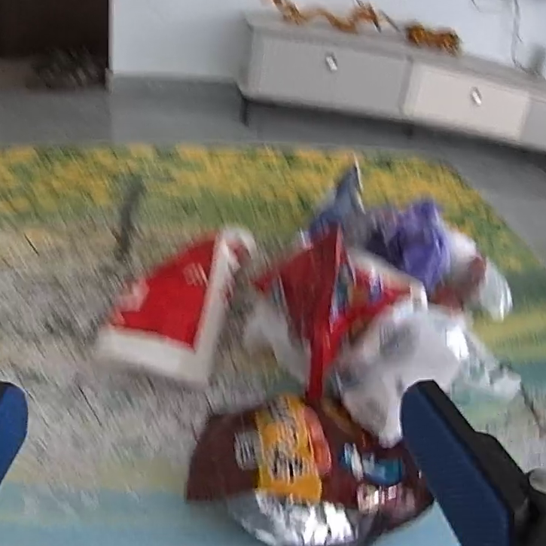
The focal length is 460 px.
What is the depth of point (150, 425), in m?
0.232
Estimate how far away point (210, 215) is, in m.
0.397
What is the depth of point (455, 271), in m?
0.300
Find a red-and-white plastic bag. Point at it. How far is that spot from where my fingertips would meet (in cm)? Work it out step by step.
Where the fingertips would meet: at (214, 371), depth ≈ 13.1 cm
Red-and-white plastic bag: at (165, 326), depth ≈ 25.2 cm
Ahead = object depth - fingertip depth = 25.2 - 13.1 = 12.1 cm
Right of the fingertips ≈ -2.7 cm
Down from the fingertips ≈ 0.7 cm
Total distance = √(ahead² + right² + down²) = √(12.1² + (-2.7)² + 0.7²) = 12.4 cm
